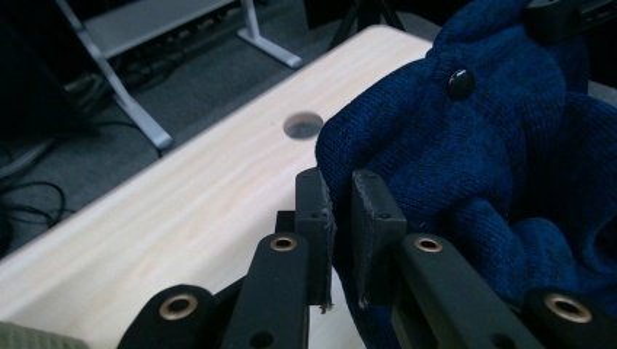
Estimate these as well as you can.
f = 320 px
From the lens, the dark button at pixel <460, 83> is about eleven centimetres away.
The estimated depth of pixel <395, 48> from the camera is forty-seven centimetres.
Comparing pixel <159, 140> and pixel <162, 221>, the smaller distance from the camera belongs to pixel <162, 221>.
Pixel <147, 135> appears at a camera distance of one hundred fifty-one centimetres.
Pixel <338, 127> sits nine centimetres from the camera.
The depth of pixel <412, 284> is six centimetres.
The photo places pixel <117, 272> at a depth of twenty-nine centimetres.
